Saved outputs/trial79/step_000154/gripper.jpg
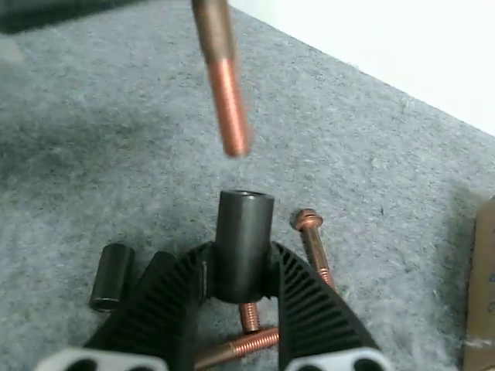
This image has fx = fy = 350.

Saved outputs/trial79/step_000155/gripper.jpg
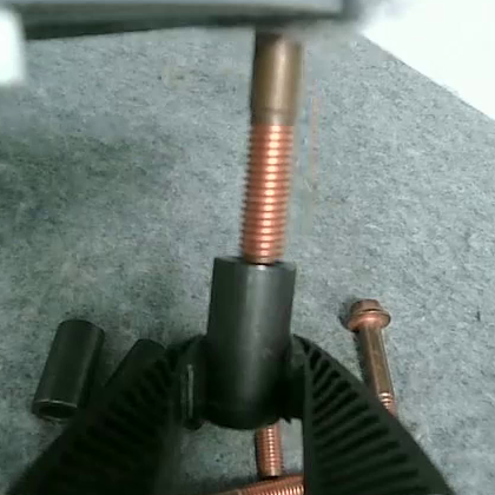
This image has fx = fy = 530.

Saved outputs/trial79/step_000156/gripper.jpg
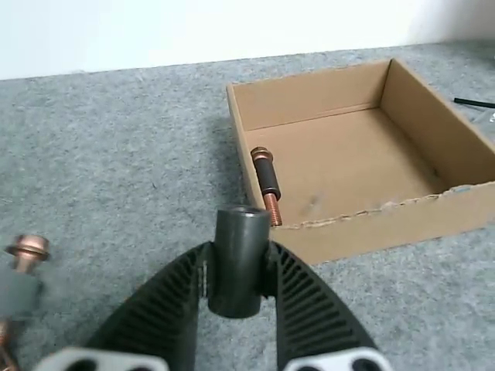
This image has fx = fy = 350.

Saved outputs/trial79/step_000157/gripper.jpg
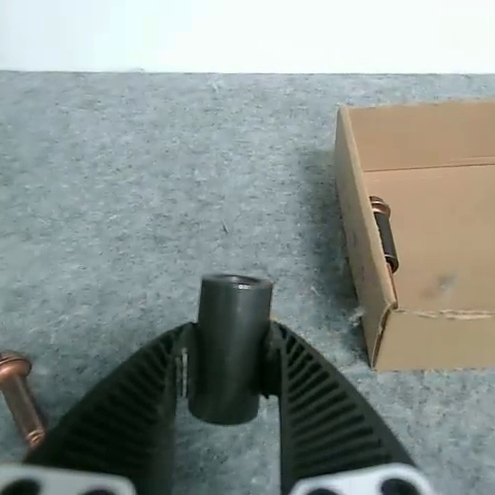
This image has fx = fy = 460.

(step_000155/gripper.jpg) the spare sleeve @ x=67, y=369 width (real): 1.9 centimeters
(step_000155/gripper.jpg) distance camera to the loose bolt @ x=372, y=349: 23.5 centimeters
